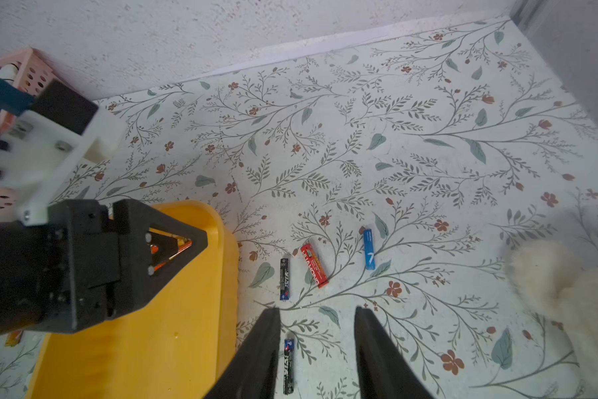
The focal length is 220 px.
* **the black battery at (285, 277) offset left or right (millimeters; positive means left):** 37
* **the red battery at (314, 265) left/right from fingers (millimeters; count left as positive):** 4
* **lateral move to align with the blue battery at (369, 249) (millimeters; positive means left):** -59
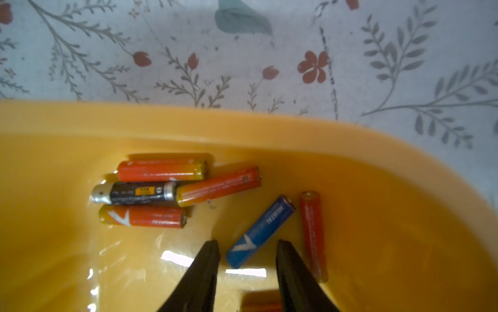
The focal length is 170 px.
* **the blue battery at (260, 232) offset left or right (millimeters; positive means left):** -7
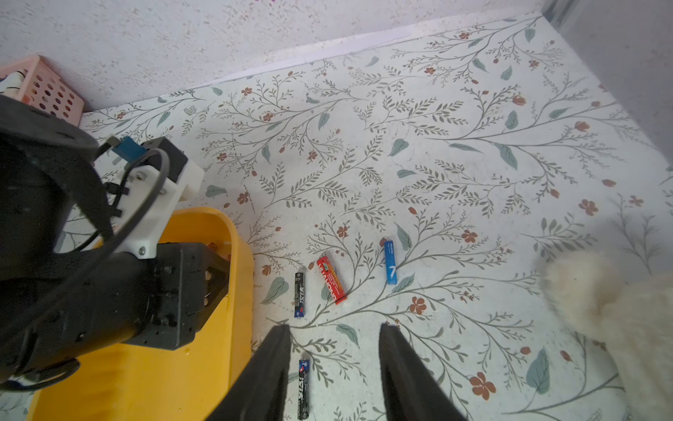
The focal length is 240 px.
* **the red battery offset left or right (millimeters; positive means left):** 3
